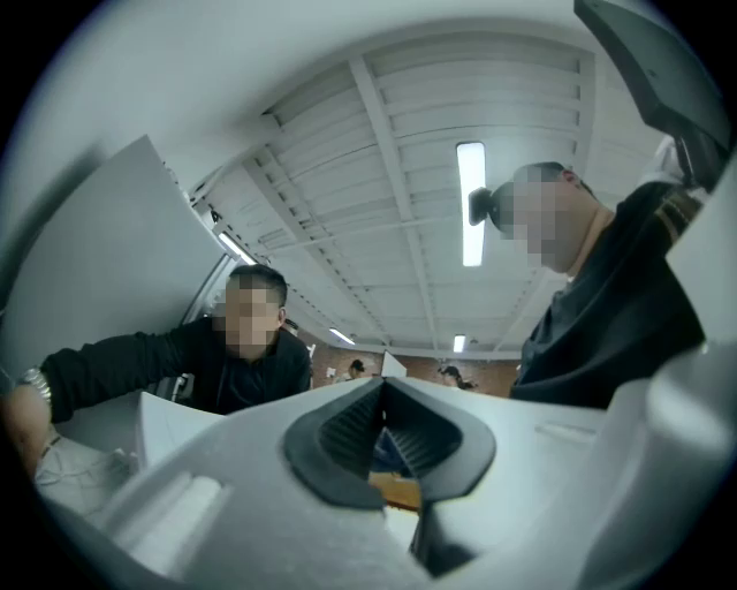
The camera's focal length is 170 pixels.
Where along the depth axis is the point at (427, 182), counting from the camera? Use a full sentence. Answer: The distance between the lens and the point at (427, 182) is 1375 millimetres.
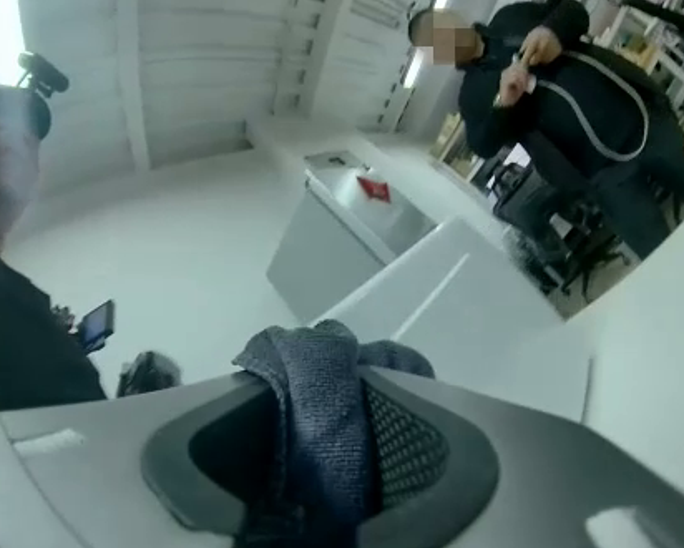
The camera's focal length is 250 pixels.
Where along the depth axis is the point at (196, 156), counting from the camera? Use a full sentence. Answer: The distance between the lens and the point at (196, 156) is 1684 millimetres.
